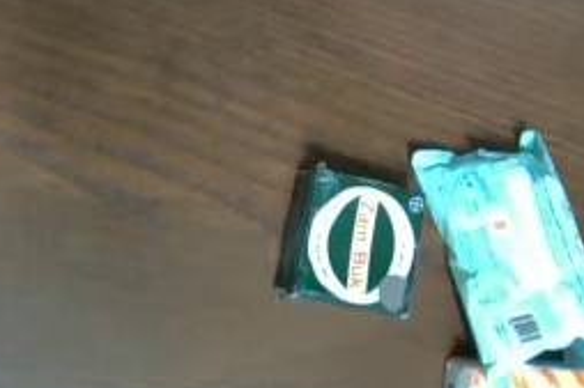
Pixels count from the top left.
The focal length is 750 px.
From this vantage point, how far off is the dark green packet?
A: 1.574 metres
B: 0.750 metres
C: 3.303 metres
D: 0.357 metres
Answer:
D: 0.357 metres
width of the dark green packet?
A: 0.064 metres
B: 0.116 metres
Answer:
A: 0.064 metres
